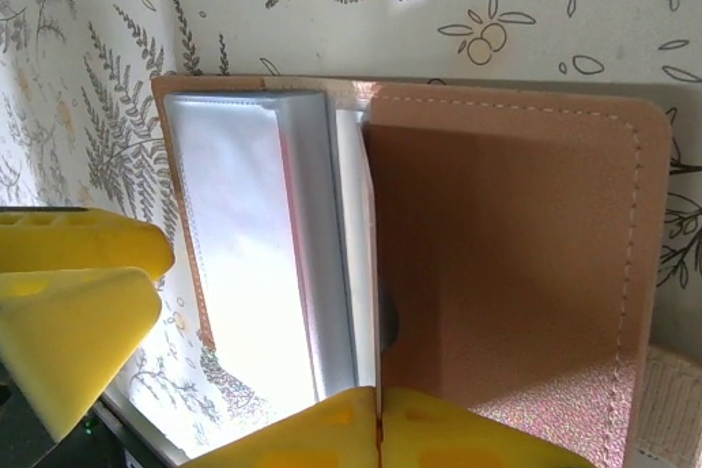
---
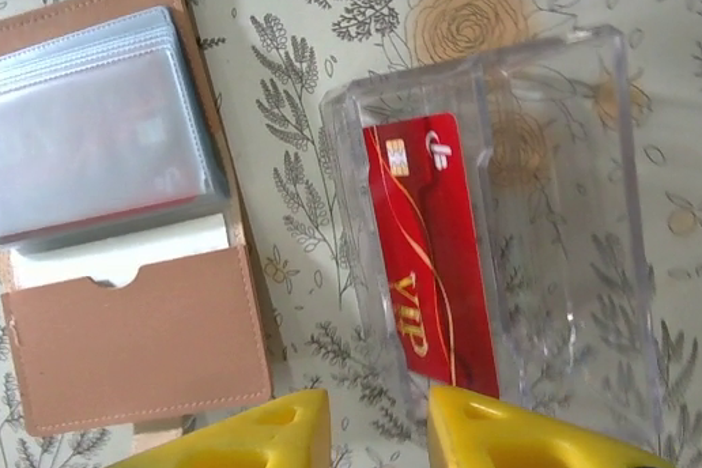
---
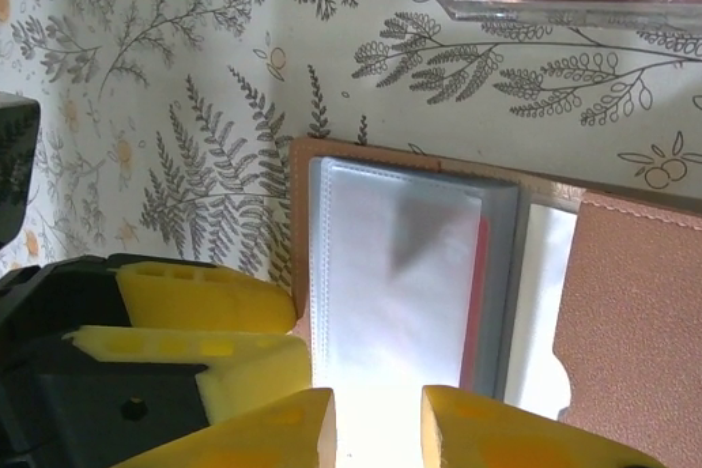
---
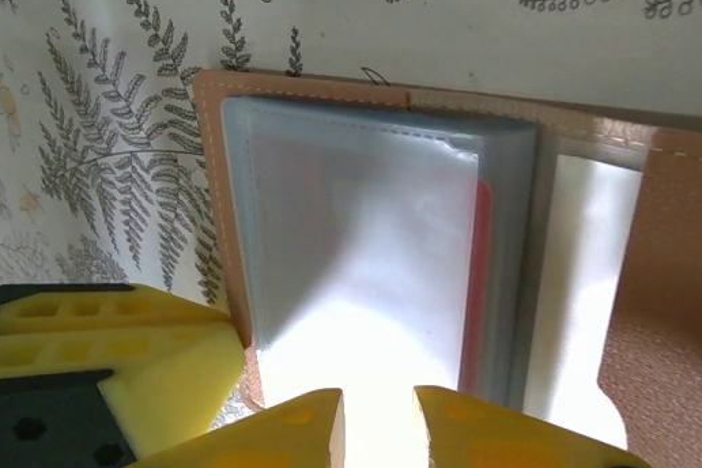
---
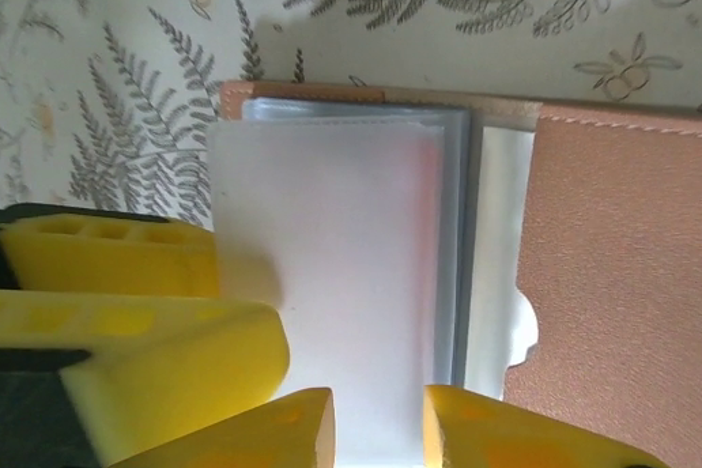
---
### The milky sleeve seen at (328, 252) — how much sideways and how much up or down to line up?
0.011 metres left / 0.009 metres up

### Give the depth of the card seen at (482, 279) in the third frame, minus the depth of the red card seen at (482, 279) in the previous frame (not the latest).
0.049 metres

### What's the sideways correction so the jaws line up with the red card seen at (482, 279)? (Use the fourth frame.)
0.017 metres right

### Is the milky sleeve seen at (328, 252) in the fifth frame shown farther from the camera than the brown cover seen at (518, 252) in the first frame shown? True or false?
True

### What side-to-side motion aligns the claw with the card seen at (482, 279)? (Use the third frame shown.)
0.028 metres right

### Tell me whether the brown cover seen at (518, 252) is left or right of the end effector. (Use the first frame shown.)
Right

